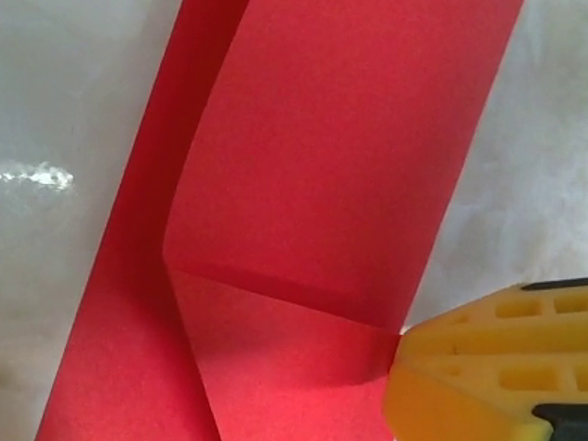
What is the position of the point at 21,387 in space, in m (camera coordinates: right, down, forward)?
(-0.044, 0.027, 0.091)

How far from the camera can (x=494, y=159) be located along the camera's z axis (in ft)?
0.618

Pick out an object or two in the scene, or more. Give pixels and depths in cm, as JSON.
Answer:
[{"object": "point", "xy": [298, 364], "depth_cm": 13.6}]

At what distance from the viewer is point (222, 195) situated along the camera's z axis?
0.114m

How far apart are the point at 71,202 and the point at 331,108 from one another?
62 millimetres

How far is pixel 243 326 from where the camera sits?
122 millimetres

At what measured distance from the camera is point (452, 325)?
0.128 metres

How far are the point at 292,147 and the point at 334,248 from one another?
0.092 feet

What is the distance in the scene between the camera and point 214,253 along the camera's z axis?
0.376 feet

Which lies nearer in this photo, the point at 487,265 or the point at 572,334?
the point at 572,334

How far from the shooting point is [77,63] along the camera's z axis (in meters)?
0.090

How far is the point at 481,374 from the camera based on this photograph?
10.6 cm

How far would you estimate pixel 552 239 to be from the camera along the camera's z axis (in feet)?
0.763

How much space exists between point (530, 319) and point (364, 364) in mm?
50

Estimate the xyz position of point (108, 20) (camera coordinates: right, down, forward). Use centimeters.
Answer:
(-2.9, -3.1, 9.3)

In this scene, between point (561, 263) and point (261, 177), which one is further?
point (561, 263)

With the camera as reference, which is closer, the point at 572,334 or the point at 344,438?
the point at 572,334

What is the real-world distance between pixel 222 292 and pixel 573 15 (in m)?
0.163
